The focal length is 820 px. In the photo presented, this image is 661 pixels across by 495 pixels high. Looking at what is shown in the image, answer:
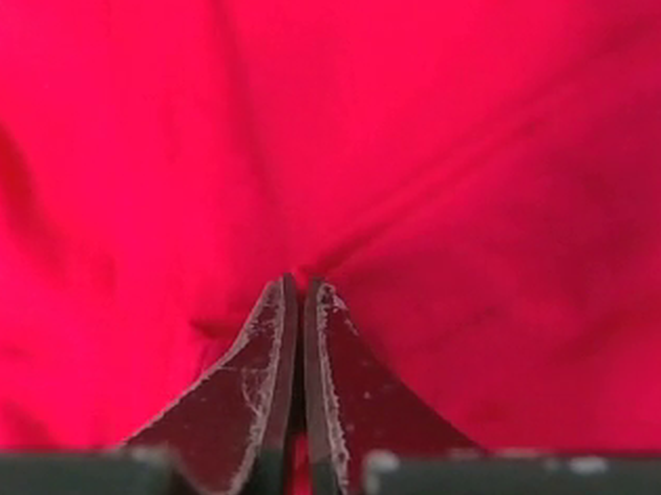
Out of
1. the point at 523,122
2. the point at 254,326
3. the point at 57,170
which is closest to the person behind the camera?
the point at 254,326

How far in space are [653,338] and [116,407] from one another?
105 millimetres

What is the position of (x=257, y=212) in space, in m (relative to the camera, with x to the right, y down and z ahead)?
(-0.014, -0.007, 0.158)

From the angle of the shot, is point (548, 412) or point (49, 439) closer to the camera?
point (548, 412)

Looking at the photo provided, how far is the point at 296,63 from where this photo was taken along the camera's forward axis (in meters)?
0.154

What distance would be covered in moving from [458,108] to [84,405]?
9.7cm

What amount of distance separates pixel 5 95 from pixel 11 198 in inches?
0.86

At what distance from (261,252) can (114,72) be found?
1.87 inches

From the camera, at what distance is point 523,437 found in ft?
0.489

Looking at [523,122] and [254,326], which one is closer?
[254,326]

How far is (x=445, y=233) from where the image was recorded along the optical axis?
149 mm

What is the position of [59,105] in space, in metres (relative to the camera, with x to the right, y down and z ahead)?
(-0.056, -0.029, 0.167)

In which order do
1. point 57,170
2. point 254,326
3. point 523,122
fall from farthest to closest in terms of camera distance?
point 57,170
point 523,122
point 254,326

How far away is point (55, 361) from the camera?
173 mm

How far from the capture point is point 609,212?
14.0 cm

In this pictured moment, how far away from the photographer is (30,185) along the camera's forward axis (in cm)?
17.2

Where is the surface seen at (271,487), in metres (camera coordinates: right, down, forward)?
(-0.005, 0.019, 0.067)

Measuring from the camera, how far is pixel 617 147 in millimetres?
138

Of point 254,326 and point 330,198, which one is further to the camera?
point 330,198

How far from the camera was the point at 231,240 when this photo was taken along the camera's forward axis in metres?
0.159

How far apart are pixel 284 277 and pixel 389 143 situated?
3.1cm

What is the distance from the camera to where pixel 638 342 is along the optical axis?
14.2 cm
